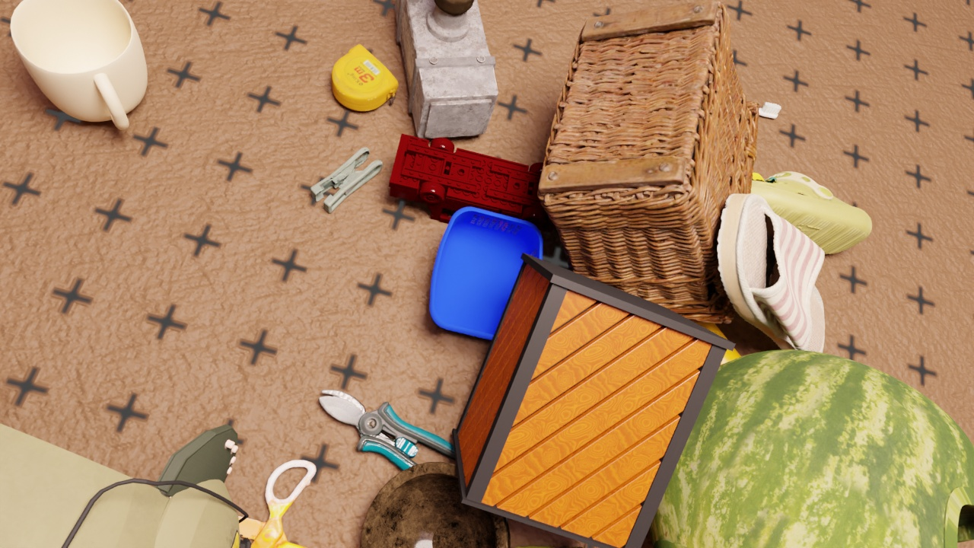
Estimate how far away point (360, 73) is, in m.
0.714
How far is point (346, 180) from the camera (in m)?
0.681
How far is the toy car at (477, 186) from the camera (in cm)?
69.2
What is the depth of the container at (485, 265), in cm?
65.3
